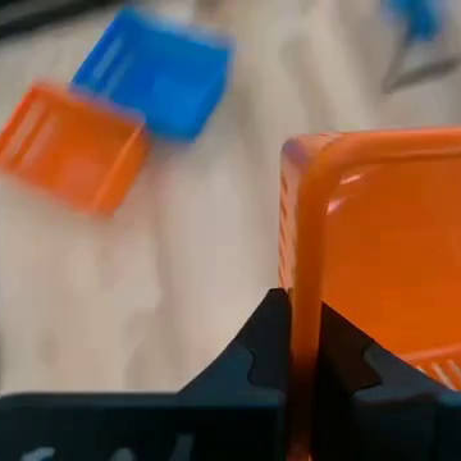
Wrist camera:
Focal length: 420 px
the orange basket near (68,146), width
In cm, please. ~15.7 cm
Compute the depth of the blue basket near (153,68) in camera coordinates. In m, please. ~0.521 m
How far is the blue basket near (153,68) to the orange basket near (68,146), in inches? ~5.6 in
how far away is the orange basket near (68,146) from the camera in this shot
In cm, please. ~50.5 cm
